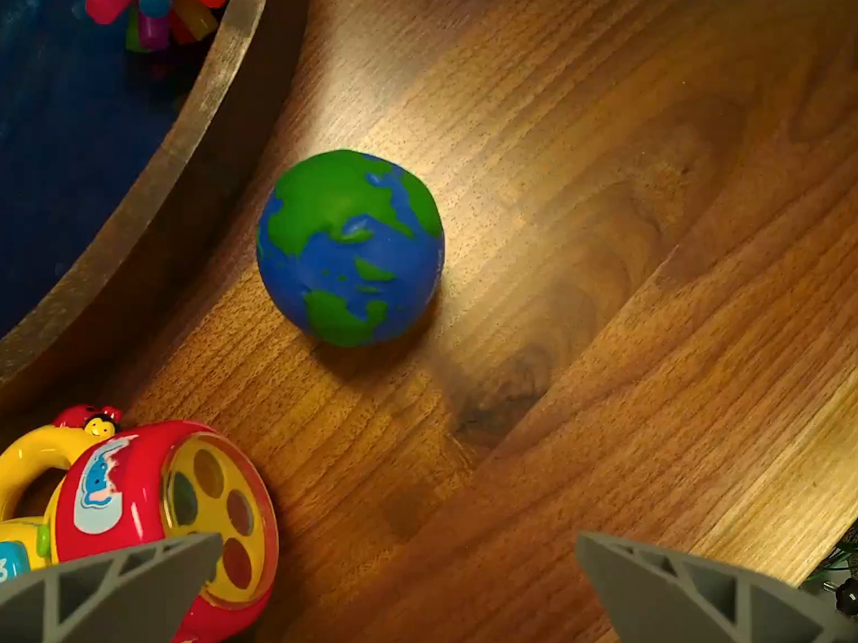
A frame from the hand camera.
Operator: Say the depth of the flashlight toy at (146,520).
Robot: 0.147m
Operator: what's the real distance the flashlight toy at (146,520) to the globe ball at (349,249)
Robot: 0.096m
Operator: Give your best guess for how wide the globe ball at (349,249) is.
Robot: 0.060m
